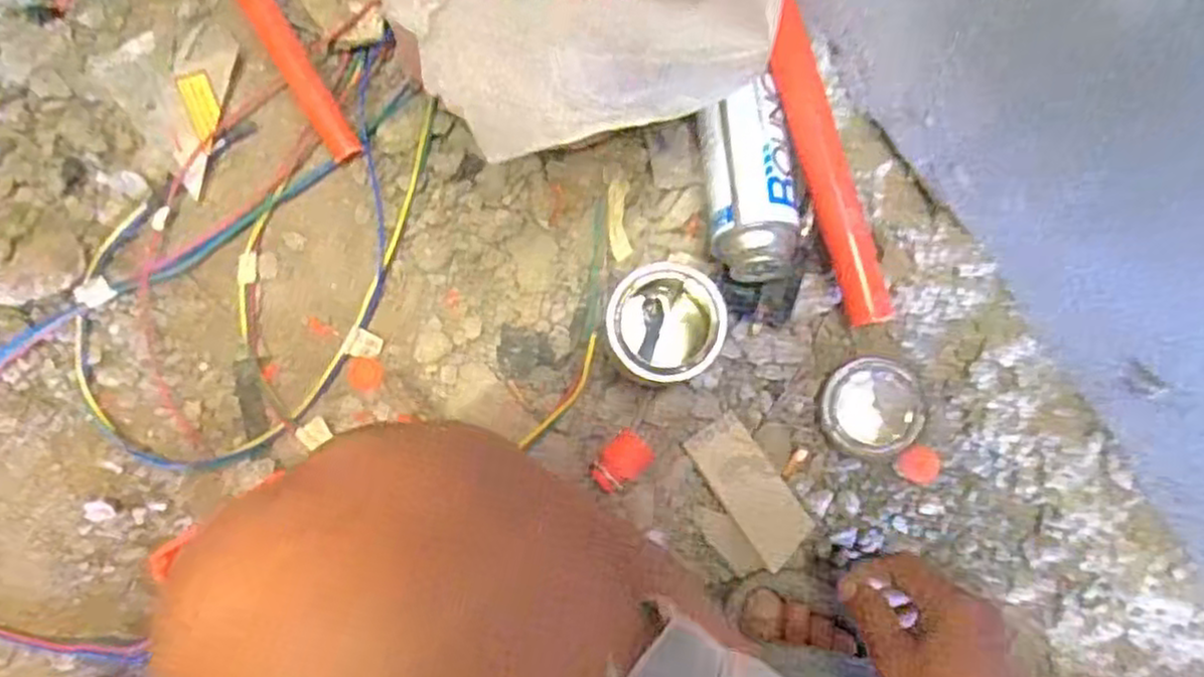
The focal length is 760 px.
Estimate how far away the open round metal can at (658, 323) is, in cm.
57.9
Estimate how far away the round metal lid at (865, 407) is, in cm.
59.1
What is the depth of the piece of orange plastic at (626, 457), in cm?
60.2
